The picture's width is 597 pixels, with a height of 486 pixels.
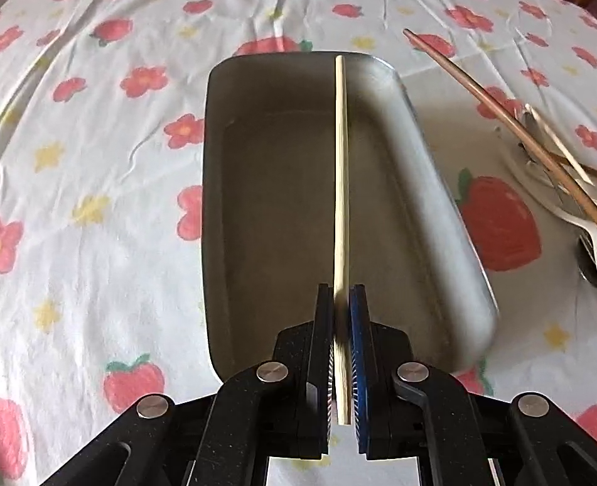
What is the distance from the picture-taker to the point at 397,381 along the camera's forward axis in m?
0.080

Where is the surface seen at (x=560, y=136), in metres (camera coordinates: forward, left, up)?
(0.293, -0.246, 0.096)

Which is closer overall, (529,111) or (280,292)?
(280,292)

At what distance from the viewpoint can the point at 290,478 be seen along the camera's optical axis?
0.164 meters

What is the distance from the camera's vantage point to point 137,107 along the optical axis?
0.918ft

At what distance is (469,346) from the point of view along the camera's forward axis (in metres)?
0.173

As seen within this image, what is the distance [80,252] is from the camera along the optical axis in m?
0.216

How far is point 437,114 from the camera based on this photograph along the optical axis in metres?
0.293

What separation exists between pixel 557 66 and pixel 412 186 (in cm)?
33.4

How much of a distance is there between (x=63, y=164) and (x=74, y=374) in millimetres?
156

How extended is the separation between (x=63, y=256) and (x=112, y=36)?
26.1 centimetres

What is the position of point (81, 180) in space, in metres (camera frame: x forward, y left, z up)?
(0.243, 0.156, 0.040)

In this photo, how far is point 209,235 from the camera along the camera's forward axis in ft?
0.597

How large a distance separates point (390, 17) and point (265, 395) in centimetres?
42.3

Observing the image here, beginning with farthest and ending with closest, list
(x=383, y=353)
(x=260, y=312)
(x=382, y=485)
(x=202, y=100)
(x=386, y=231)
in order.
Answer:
(x=202, y=100) → (x=386, y=231) → (x=260, y=312) → (x=382, y=485) → (x=383, y=353)

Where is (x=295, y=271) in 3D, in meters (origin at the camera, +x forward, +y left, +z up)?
(0.219, 0.002, -0.016)

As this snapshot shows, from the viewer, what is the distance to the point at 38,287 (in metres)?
0.202

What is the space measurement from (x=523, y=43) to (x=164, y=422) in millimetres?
523

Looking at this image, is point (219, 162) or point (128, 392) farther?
point (219, 162)

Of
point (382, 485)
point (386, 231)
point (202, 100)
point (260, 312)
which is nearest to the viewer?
point (382, 485)

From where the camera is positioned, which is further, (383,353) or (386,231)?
(386,231)

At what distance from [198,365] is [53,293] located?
0.102 m

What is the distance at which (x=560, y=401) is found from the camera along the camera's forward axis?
0.179 metres
